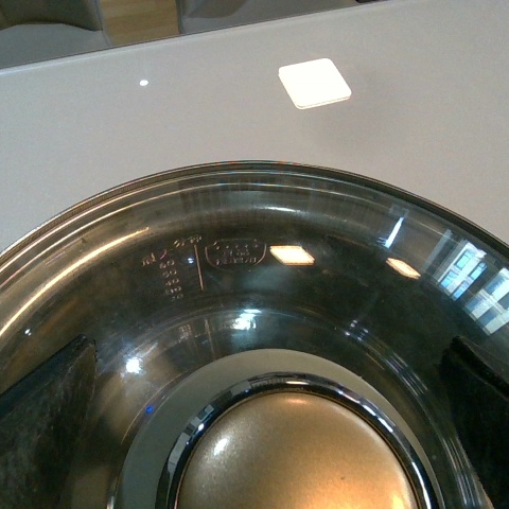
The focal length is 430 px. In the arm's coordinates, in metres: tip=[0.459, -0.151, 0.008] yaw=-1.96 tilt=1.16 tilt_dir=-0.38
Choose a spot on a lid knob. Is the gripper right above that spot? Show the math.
Lid knob: pixel (297, 457)
Spot straight below the gripper: (237, 481)
Offset right in the image ≈ 0.003 m
Offset up in the image ≈ -0.028 m, ignoring height (the point only appears above the landing spot because of the viewpoint)
Image right, in the arm's axes = (cos(yaw), sin(yaw)) = (cos(-1.96), sin(-1.96)) = (-0.379, -0.925)
Image up, in the arm's axes = (-sin(yaw), cos(yaw)) = (0.925, -0.379)
Move = offset right · image right + offset up · image up = 0.003 · (-0.379, -0.925) + (-0.028) · (0.925, -0.379) = (-0.027, 0.008) m
Goal = tip + move = (0.459, -0.151) + (-0.027, 0.008) = (0.432, -0.143) m
Length of the move = √((-0.027)² + 0.008²) = 0.028 m
Lined up (within 0.02 m)? 0.028 ≥ 0.02, so no
